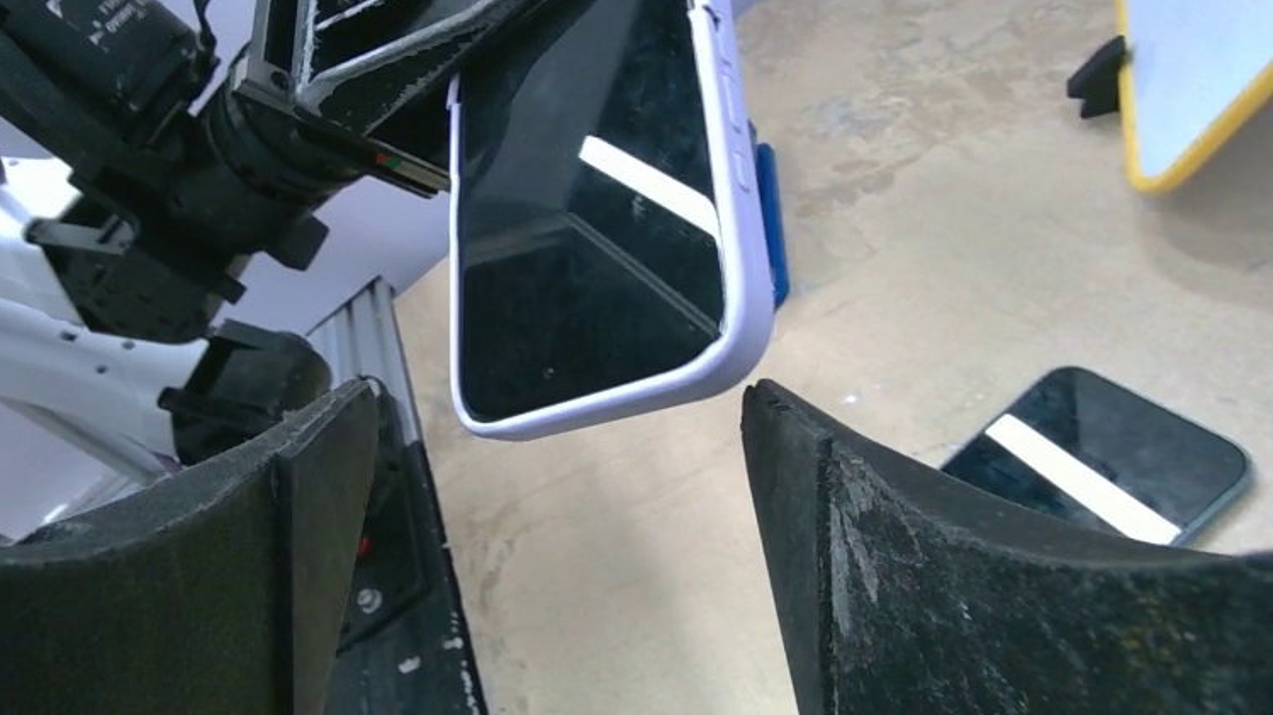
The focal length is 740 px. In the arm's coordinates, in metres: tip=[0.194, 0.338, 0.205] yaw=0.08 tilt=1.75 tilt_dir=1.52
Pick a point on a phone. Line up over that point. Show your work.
Phone: at (1090, 456)
Spot straight below the gripper: (559, 394)
Gap right in the picture ~ 0.104 m
Gap up in the picture ~ 0.066 m (measured in the arm's xy plane; from this camera angle, the point appears below the landing spot)
Picture right, in the arm's axes = (cos(yaw), sin(yaw)) = (cos(0.08), sin(0.08)) = (0.997, 0.080)
Picture up, in the arm's axes = (-sin(yaw), cos(yaw)) = (-0.080, 0.997)
Move = gap right * picture right + gap up * picture up = 0.104 * (0.997, 0.080) + 0.066 * (-0.080, 0.997) = (0.098, 0.074) m
Goal = tip + move = (0.194, 0.338) + (0.098, 0.074) = (0.292, 0.412) m
Distance to move = sqrt(0.098**2 + 0.074**2) = 0.123 m
Already lined up (within 0.02 m)? 0.123 >= 0.02, so no
